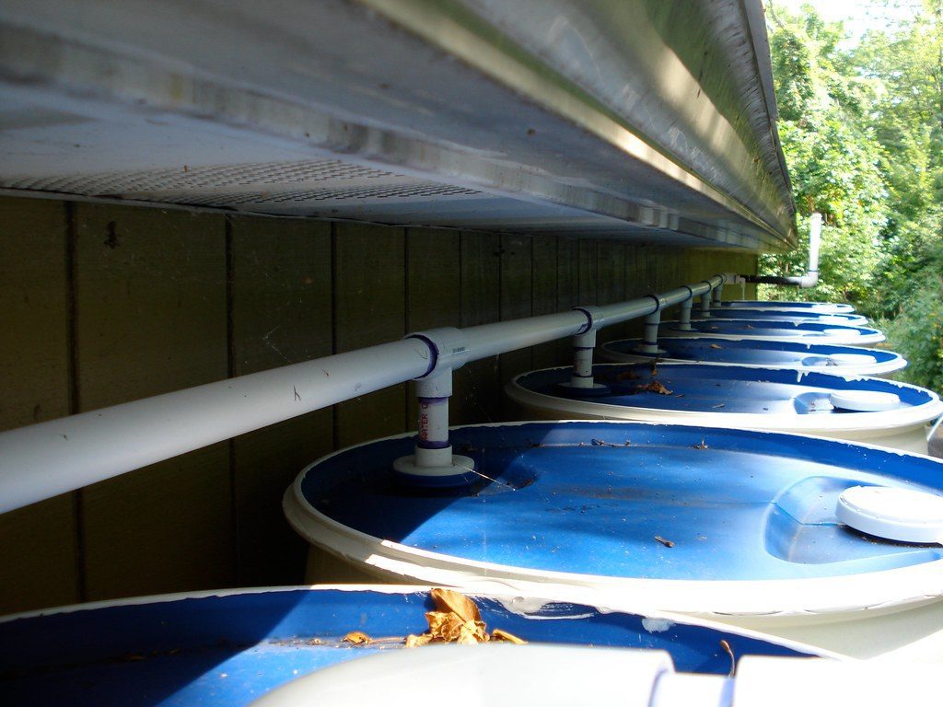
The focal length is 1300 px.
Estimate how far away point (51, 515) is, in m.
1.196
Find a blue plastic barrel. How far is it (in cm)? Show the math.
Pixel: (759, 355)
Edge pixels: (600, 347), (906, 361)
Apparent span = sqrt((906 - 600)**2 + (361 - 347)**2) = 306 px
Actual span ~ 57.9 cm
Distance = focal length * actual span / apparent span = 1300 * 57.9 / 306 = 246.0 cm
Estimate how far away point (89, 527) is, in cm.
123.0
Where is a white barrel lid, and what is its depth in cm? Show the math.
Pixel: (865, 400)
Edge pixels: (829, 399), (900, 401)
Apparent span = sqrt((900 - 829)**2 + (401 - 399)**2) = 71 px
Actual span ~ 9.6 cm
Distance = focal length * actual span / apparent span = 1300 * 9.6 / 71 = 175.8 cm
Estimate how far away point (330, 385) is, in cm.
119.2
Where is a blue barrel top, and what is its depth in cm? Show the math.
Pixel: (721, 389)
Edge pixels: (514, 382), (937, 397)
Apparent span = sqrt((937 - 514)**2 + (397 - 382)**2) = 423 px
Actual span ~ 65.3 cm
Distance = focal length * actual span / apparent span = 1300 * 65.3 / 423 = 200.7 cm
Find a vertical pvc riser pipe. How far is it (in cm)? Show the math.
Pixel: (436, 419)
Edge pixels: (431, 486), (444, 328)
Apparent span = sqrt((444 - 431)**2 + (486 - 328)**2) = 159 px
Actual span ~ 16.9 cm
Distance = focal length * actual span / apparent span = 1300 * 16.9 / 159 = 138.2 cm
